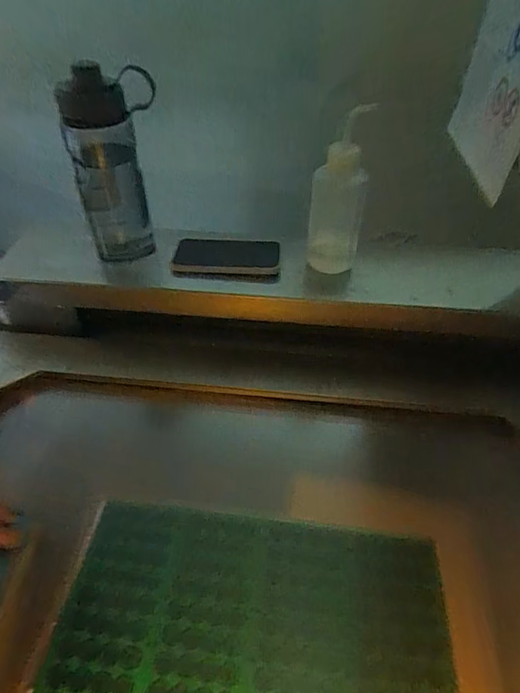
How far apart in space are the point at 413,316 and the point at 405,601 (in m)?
0.35

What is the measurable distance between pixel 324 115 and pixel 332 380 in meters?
0.37

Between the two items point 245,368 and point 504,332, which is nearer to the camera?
point 504,332

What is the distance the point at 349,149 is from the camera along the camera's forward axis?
20.86 inches

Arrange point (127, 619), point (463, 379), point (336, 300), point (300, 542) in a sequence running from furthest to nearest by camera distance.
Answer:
1. point (463, 379)
2. point (336, 300)
3. point (300, 542)
4. point (127, 619)

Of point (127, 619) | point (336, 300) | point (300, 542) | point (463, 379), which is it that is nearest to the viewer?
point (127, 619)

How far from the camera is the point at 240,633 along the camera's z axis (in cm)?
41.6

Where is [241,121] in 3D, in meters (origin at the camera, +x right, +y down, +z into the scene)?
(-0.024, -0.295, 0.567)

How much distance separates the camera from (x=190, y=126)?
0.69m

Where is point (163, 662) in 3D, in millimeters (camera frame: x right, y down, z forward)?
(-89, 292, 399)

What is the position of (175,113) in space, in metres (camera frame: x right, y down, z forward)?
(-0.136, -0.372, 0.690)

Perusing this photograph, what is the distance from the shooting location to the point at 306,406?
0.62m

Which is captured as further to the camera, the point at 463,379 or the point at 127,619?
the point at 463,379

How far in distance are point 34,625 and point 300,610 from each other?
0.25 m

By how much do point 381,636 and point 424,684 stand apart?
0.05 meters

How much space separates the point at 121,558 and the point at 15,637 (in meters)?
0.11

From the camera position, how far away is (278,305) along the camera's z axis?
60.7cm

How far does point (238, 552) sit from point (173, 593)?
76 mm

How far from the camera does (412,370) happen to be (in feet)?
2.25

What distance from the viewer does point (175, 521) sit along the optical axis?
1.587ft

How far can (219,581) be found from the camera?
449mm

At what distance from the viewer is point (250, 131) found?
59.2 cm

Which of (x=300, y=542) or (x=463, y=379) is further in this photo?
(x=463, y=379)
